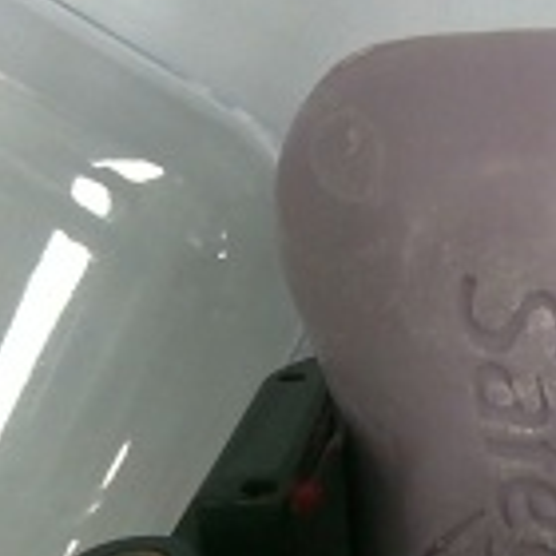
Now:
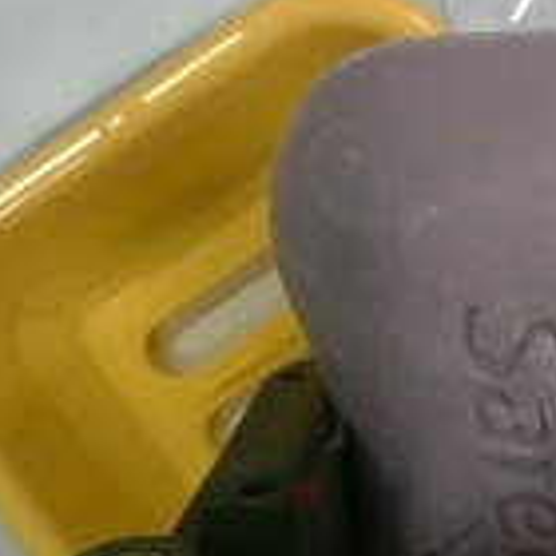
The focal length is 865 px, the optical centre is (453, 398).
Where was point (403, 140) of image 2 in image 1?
moved
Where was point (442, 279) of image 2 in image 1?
moved
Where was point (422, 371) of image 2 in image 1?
moved
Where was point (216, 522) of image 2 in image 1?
on the gripper
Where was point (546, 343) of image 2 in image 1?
moved
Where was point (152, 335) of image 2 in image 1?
out of view
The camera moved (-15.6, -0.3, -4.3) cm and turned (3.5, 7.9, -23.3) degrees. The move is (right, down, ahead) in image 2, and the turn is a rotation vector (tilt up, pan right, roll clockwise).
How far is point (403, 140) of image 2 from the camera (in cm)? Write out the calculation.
Match in image 1: it moved, so can't triangulate
Estimated depth ~ 7.2 cm
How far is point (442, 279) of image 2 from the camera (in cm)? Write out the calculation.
Match in image 1: it moved, so can't triangulate
Estimated depth ~ 7.1 cm
